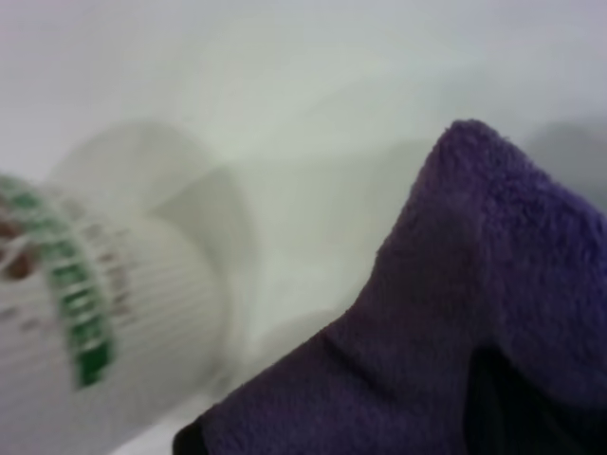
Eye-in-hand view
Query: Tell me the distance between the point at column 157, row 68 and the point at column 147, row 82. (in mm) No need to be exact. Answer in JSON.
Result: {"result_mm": 5}
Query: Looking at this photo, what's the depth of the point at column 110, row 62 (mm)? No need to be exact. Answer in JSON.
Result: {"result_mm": 176}
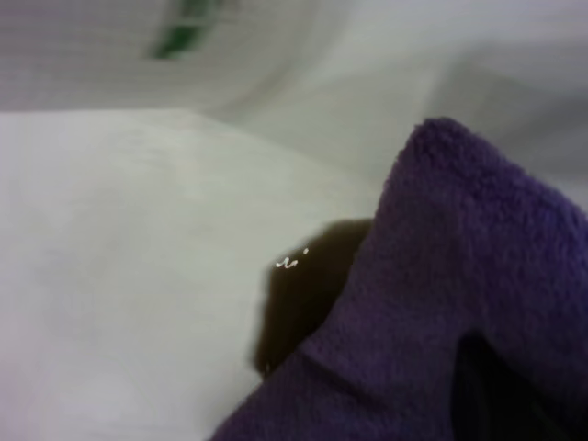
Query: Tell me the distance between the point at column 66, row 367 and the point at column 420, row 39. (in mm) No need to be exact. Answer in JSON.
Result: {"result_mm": 134}
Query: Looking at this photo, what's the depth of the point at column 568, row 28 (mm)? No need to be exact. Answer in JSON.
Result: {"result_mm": 119}
